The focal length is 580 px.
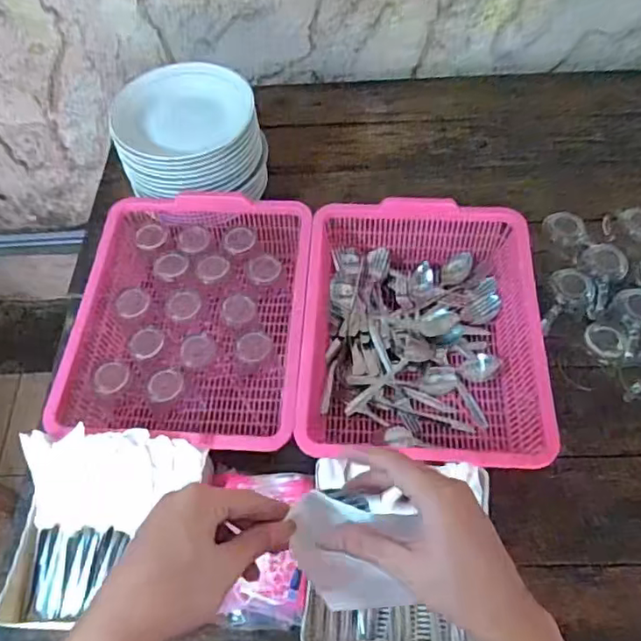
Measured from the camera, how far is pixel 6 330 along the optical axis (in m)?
1.769

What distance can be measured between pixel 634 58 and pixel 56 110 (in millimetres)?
1258

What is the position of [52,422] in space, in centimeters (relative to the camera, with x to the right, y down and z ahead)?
(-32.9, 12.5, 70.4)

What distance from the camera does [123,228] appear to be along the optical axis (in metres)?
0.872

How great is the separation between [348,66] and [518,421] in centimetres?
82.6

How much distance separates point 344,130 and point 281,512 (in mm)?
869

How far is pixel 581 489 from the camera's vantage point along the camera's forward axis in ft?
2.412

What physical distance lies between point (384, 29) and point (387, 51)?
5.0 cm

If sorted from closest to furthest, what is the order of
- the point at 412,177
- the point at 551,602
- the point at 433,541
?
the point at 433,541 < the point at 551,602 < the point at 412,177

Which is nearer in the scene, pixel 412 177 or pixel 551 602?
pixel 551 602

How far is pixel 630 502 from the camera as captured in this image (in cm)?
73.2

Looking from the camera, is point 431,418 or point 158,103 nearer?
point 431,418

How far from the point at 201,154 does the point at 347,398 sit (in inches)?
18.11

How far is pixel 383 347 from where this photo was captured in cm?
82.0

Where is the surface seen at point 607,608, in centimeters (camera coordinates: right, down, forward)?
(33.8, 34.0, 67.9)

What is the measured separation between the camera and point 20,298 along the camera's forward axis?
1.759 m

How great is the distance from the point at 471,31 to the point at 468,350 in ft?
2.260

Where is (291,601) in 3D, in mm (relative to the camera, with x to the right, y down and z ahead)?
(-34, 325, 667)

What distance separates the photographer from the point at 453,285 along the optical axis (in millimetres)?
887

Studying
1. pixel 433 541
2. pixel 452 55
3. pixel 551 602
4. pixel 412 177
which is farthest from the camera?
pixel 452 55

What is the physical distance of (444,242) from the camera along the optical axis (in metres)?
0.885

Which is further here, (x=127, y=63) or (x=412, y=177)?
(x=127, y=63)

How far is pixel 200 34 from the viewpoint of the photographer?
115.3 centimetres
